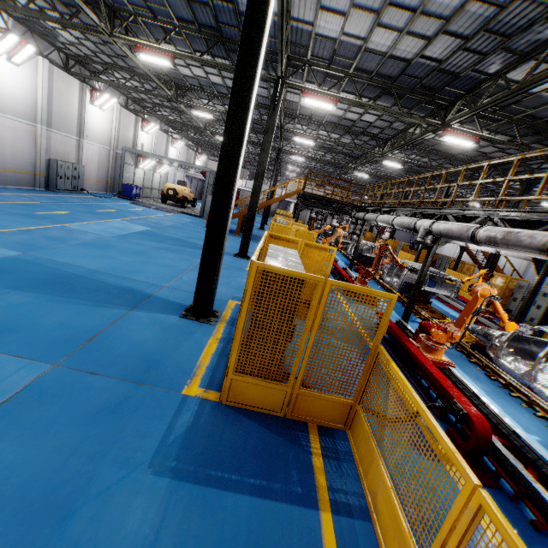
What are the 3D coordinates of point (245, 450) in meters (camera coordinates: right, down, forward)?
(-0.36, 2.23, 3.46)

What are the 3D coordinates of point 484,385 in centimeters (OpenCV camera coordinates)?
(520, 276, 678)

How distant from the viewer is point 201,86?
18.3m

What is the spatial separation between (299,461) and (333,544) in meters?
0.87

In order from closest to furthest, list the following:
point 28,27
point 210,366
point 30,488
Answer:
point 30,488 < point 210,366 < point 28,27

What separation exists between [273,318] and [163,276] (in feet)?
19.5

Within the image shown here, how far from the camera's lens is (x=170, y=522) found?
8.38ft

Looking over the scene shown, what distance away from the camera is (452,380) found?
6094 millimetres

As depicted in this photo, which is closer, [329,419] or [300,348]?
[300,348]

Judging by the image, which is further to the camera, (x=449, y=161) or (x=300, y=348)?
(x=449, y=161)

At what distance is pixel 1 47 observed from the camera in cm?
1426

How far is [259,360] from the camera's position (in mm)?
3961

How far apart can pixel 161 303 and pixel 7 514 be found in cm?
470

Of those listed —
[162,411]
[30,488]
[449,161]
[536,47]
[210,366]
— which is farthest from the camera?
[449,161]

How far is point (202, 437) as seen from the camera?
11.5ft

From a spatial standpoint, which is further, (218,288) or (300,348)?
(218,288)

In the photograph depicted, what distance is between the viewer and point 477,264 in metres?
21.8

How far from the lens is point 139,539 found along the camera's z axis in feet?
7.81

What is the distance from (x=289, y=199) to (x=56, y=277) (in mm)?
41573

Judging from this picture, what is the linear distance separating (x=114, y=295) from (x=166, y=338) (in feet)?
7.32

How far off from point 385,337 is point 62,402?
769 centimetres

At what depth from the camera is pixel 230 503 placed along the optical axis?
2.83 meters

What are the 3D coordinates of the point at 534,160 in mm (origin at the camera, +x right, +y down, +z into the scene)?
(15433, -6716, 16219)
